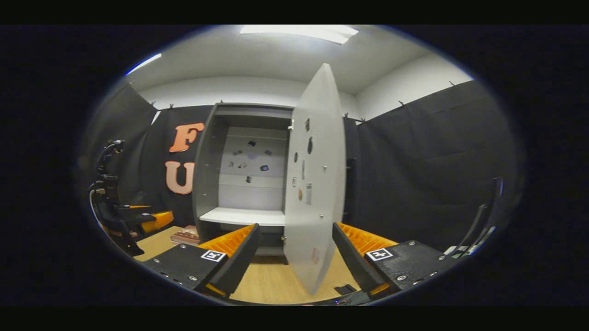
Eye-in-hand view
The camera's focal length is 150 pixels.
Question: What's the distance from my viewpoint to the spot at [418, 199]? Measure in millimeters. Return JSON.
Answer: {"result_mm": 749}

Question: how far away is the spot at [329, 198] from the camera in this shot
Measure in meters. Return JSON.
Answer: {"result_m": 0.20}

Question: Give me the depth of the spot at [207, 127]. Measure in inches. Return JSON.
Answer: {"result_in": 19}

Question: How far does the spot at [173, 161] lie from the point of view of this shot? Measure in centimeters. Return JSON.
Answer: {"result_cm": 78}

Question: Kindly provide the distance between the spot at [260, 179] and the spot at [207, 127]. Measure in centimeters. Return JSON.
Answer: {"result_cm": 39}

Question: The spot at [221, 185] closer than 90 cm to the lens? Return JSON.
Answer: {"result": true}

